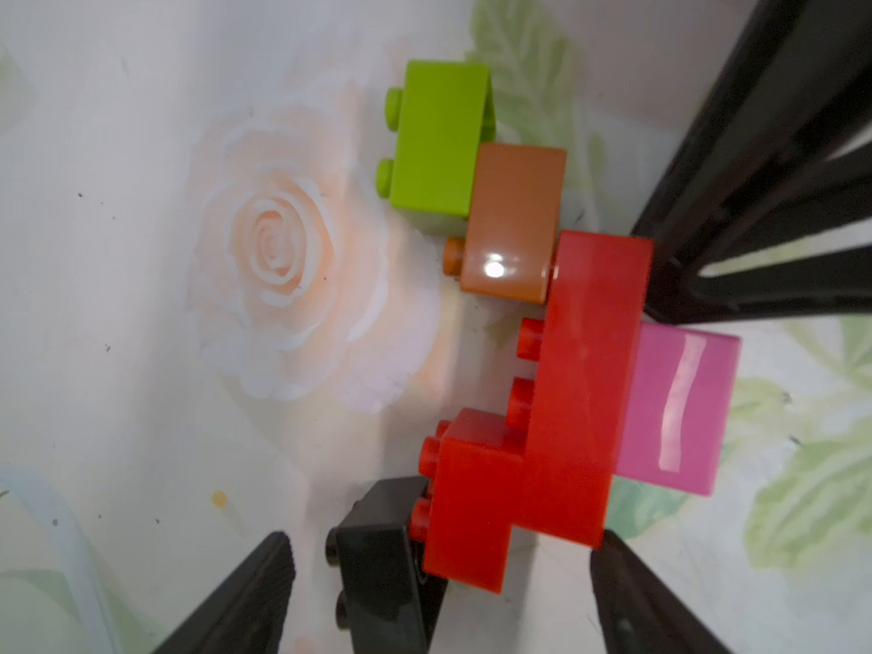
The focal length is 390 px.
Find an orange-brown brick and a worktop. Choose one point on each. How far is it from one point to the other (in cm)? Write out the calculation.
Orange-brown brick: at (508, 226), depth ≈ 9.1 cm
Worktop: at (109, 299), depth ≈ 15.2 cm
Offset across the image ≈ 14.5 cm
Depth offset = 15.2 − 9.1 = 6.1 cm
Distance = √(offset across the image² + depth offset²) = √(14.5² + 6.1²) = 15.7 cm
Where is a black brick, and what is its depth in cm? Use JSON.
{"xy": [382, 588], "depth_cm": 10.3}
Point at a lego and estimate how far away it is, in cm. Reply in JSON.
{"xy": [581, 389], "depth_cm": 8.9}
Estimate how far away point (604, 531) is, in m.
0.098
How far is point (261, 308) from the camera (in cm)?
13.9
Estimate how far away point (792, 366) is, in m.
0.108
